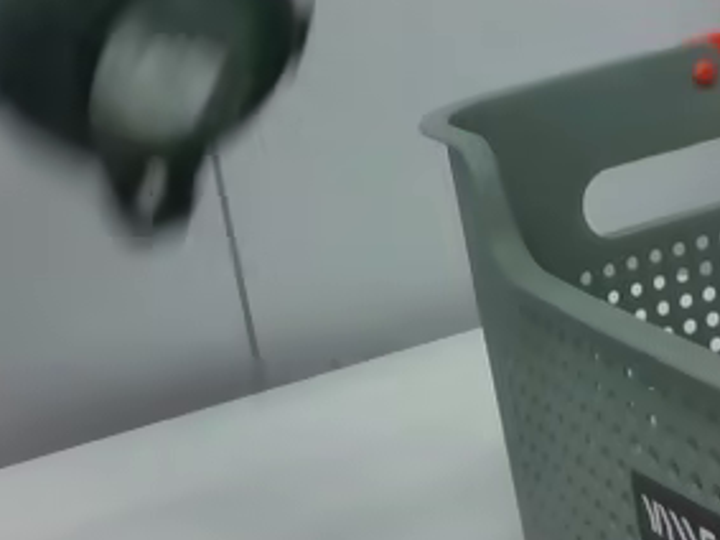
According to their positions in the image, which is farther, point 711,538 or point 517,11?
point 517,11

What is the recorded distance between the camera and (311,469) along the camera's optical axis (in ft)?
2.475

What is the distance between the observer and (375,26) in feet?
2.891

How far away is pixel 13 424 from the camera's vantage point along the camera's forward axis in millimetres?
871

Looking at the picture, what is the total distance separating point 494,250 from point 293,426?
0.361m

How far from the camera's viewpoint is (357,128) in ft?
2.933

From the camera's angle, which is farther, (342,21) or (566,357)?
(342,21)

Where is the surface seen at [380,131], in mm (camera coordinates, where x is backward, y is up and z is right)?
(-899, 81, 12)

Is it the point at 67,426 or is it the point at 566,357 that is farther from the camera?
the point at 67,426

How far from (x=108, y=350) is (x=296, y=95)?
0.595ft

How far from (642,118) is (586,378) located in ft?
0.533

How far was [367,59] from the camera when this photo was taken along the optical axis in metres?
0.885

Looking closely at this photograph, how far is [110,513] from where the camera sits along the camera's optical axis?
0.747 metres

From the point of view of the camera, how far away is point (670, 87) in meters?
0.578

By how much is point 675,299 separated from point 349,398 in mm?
278

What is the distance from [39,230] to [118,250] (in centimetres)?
4.6

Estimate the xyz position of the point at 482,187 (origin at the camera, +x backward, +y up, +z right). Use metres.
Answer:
(-0.469, 0.025, 0.037)

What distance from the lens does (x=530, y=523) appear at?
1.755 feet

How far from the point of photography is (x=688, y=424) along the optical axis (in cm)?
38.8

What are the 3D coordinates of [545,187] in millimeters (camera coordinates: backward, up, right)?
(-564, 30, 68)

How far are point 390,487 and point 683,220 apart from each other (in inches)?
8.14
